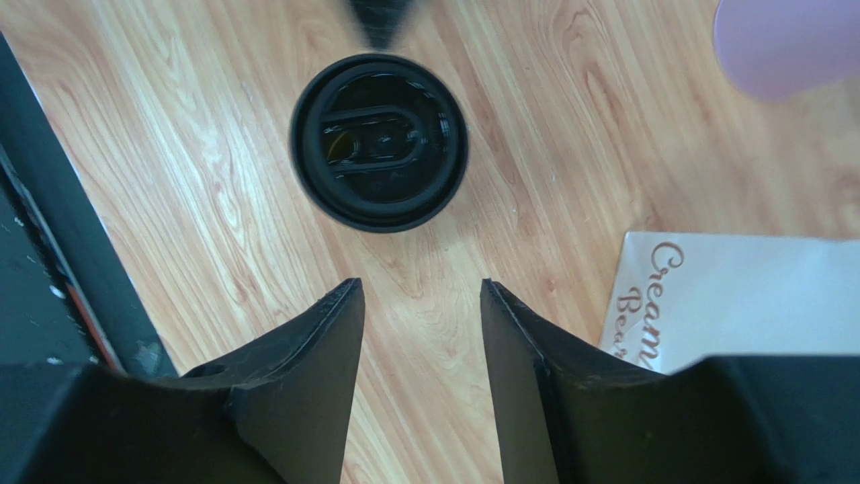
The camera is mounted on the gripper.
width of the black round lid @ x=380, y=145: 8.3 cm.
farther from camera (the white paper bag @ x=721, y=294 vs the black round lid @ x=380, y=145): The white paper bag.
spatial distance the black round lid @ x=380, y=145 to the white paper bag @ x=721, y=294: 20.4 cm.
